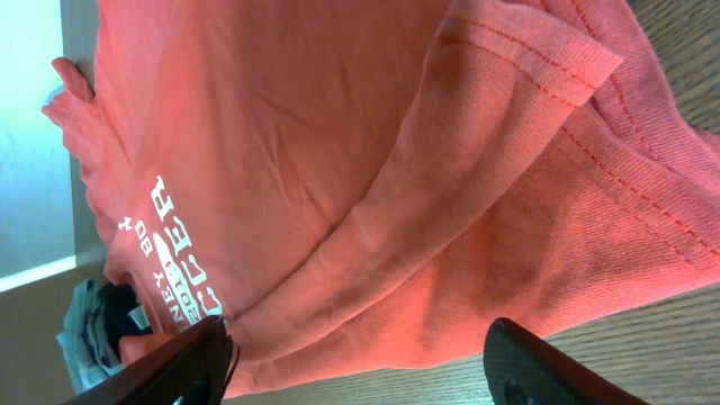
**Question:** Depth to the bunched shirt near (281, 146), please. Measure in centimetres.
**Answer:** I'd estimate 21.0 centimetres.

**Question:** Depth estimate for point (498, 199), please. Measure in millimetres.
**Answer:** Its depth is about 132 millimetres.

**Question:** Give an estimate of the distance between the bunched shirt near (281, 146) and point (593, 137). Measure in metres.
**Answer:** Somewhere around 0.154 metres.

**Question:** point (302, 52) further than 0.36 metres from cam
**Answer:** nope

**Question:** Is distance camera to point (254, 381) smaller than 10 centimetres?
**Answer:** nope

